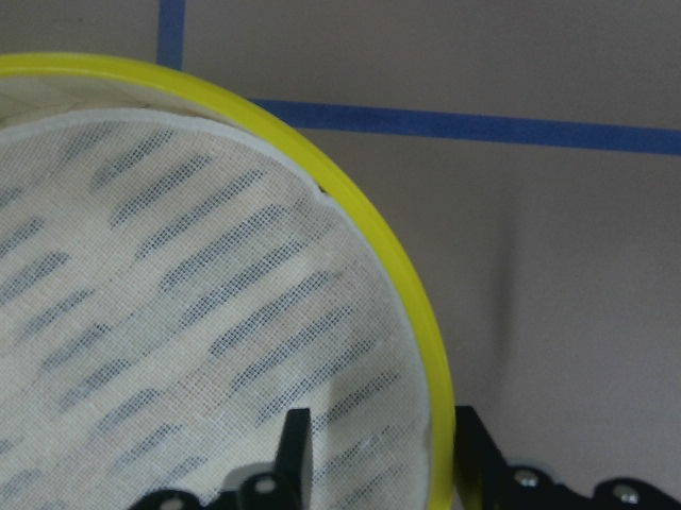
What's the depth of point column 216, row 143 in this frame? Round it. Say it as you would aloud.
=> seventeen centimetres
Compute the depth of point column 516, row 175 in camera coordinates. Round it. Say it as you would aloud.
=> nineteen centimetres
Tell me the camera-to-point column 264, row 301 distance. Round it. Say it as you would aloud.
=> seventeen centimetres
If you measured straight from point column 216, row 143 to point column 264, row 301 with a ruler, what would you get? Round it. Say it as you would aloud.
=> six centimetres
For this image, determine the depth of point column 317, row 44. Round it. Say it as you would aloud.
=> nineteen centimetres
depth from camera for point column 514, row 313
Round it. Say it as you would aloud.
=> nineteen centimetres
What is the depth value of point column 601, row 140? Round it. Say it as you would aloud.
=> nineteen centimetres
